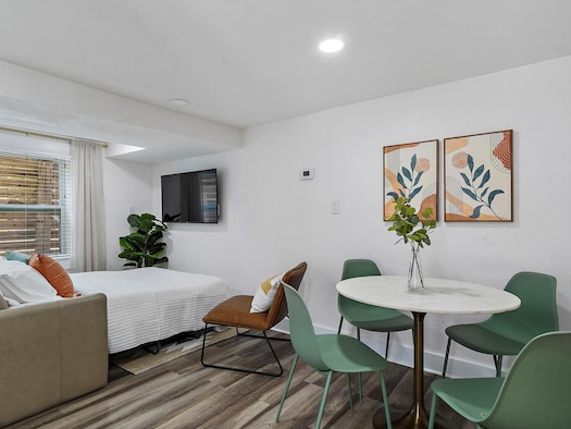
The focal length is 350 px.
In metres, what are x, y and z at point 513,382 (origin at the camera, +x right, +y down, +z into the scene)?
(0.79, 0.59, 1.22)

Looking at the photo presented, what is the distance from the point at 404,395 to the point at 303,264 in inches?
47.0

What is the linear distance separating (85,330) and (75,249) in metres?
2.49

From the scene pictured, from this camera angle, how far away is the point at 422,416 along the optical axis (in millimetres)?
1987

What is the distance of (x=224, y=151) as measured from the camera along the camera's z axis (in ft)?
14.1

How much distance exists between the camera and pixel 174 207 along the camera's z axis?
15.8 feet

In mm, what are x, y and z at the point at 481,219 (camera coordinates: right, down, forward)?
(1455, 38, 2624)

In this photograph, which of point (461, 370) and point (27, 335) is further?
point (461, 370)

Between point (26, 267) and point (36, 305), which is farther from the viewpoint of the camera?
point (26, 267)

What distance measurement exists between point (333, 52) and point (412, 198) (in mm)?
1341

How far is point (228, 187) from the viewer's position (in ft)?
14.0

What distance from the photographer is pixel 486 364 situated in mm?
2584

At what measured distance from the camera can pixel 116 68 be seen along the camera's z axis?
2443 millimetres

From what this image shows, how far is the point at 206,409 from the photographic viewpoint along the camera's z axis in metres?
2.21

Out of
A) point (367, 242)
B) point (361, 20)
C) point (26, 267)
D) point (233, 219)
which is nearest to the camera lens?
point (361, 20)

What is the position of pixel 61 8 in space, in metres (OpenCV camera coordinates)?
(-1.14, -1.05, 1.76)

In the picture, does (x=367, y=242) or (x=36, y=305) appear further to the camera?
(x=367, y=242)

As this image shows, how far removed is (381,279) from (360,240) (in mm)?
776

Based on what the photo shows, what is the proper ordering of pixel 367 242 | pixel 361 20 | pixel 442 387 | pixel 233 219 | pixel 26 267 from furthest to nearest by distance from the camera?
pixel 233 219 → pixel 367 242 → pixel 26 267 → pixel 361 20 → pixel 442 387

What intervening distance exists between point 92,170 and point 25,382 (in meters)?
3.18

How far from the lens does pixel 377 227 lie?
3109 millimetres

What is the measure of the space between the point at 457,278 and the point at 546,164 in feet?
3.25

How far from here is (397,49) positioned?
2243 mm
